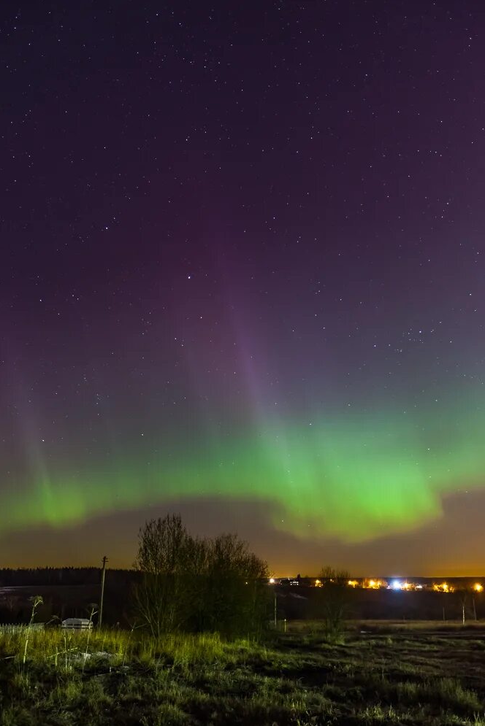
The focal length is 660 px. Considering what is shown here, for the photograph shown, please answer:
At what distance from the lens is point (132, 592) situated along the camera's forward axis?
101 ft

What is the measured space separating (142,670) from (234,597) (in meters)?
19.2

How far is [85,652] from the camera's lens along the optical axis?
18.8 metres

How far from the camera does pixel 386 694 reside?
16.9 meters

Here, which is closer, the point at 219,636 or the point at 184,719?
the point at 184,719

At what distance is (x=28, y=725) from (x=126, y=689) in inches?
149

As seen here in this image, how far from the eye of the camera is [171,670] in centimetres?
1791

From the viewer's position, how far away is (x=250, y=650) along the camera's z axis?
93.2 ft

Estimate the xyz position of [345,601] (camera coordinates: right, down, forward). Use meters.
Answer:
(8.42, 19.73, 53.98)

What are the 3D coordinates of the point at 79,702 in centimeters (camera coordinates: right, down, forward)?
(-331, 691, 1332)

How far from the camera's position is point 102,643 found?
20.8 m

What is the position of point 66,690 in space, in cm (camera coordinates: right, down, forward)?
(-368, 687, 1370)

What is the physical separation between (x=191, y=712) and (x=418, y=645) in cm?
3423

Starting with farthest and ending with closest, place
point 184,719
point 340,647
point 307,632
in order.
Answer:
1. point 307,632
2. point 340,647
3. point 184,719

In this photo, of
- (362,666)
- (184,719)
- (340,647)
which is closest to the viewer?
(184,719)

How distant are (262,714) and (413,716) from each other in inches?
124

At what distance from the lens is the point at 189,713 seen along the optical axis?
43.6 ft

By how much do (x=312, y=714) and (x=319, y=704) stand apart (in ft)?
3.99

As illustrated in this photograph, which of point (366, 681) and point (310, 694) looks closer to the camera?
point (310, 694)

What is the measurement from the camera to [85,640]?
67.6 feet

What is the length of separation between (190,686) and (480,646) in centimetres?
3307

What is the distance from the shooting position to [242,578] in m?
38.6
